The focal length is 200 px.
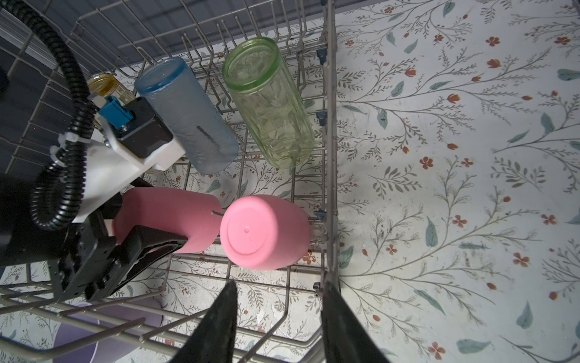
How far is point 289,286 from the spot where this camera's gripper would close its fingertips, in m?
0.18

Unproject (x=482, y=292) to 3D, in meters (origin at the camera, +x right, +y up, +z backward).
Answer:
(0.226, -0.119, -0.226)

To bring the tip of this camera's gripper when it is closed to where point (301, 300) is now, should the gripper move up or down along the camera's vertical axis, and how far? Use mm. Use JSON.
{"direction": "down", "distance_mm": 104}

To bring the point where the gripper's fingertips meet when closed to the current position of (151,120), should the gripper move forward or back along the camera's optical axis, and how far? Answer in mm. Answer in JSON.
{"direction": "forward", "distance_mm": 53}

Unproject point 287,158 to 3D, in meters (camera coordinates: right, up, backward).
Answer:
(0.008, 0.024, -0.274)

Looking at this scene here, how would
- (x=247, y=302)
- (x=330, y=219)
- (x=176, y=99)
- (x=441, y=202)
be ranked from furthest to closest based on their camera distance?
1. (x=247, y=302)
2. (x=441, y=202)
3. (x=176, y=99)
4. (x=330, y=219)

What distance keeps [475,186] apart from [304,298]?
261 mm

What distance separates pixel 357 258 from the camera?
0.27m

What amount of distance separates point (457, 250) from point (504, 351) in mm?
92

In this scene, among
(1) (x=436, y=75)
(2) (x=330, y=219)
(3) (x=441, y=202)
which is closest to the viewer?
(2) (x=330, y=219)

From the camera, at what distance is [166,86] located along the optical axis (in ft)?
0.73

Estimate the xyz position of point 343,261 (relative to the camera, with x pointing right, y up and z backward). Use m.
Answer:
(0.086, -0.106, -0.277)

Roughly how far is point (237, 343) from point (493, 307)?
1.020 feet

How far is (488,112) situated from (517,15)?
16.6 centimetres

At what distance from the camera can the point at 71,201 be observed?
5.27 inches

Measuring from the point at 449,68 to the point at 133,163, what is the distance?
17.08 inches

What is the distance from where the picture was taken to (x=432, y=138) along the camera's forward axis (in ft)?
0.96

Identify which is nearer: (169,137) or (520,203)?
(169,137)

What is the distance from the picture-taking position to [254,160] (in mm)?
368

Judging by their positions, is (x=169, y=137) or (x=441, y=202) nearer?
(x=169, y=137)

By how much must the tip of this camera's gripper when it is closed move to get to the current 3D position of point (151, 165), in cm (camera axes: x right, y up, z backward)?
(-10.2, 6.0, -6.4)

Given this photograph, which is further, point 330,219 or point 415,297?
point 415,297

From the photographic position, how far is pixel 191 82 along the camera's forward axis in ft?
0.80

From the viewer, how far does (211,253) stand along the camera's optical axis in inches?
13.37

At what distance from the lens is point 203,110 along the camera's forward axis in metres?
0.26

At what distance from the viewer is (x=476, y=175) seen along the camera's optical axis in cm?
26.2

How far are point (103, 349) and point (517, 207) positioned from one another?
515 millimetres
